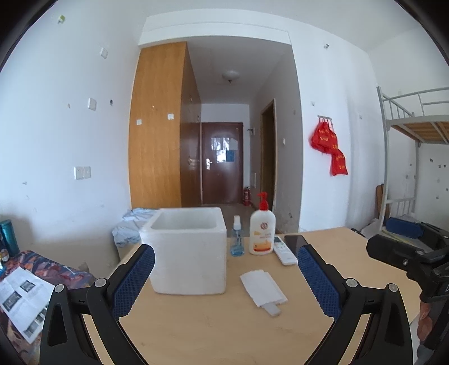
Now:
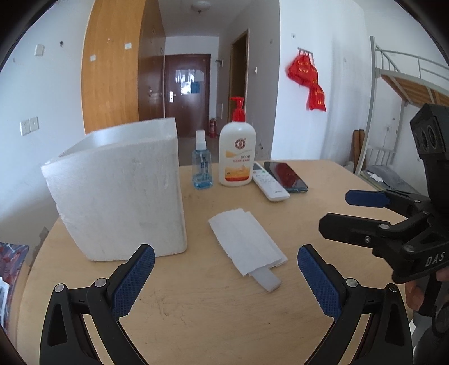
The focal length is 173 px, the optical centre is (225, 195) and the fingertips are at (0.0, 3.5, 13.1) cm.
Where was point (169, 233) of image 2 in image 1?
[216, 280]
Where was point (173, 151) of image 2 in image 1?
[224, 239]
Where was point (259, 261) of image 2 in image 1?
[269, 299]
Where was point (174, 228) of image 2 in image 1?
[219, 278]
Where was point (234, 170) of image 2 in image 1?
[259, 243]
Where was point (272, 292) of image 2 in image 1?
[275, 317]
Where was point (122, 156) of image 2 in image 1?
[197, 240]
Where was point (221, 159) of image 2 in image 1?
[251, 237]
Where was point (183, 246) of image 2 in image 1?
[223, 289]
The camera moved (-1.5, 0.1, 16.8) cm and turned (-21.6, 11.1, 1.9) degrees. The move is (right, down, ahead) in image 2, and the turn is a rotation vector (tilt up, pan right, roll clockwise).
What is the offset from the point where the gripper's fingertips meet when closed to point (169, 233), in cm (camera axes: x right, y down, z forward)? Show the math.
In image 1: (216, 280)
Lens distortion: too large to triangulate
Depth ~ 20.4 cm
Right of the camera ~ -7.0 cm
Down from the camera ~ 4.7 cm
Offset = (right, down, depth) - fingertips = (-7.0, 4.7, 20.4) - (0.0, 3.5, 13.1) = (-7.0, 1.2, 7.3) cm
If I closed now, would that point be between the fingertips? no
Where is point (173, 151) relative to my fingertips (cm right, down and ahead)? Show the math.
In image 1: (224, 239)
Lens distortion: too large to triangulate
Depth ~ 15.6 cm
Right of the camera ~ -5.0 cm
Down from the camera ~ -4.2 cm
Offset = (right, down, depth) - fingertips = (-5.0, -4.2, 15.6) - (0.0, 3.5, 13.1) = (-5.0, -7.7, 2.5) cm
If I closed now, would that point be between the fingertips? no
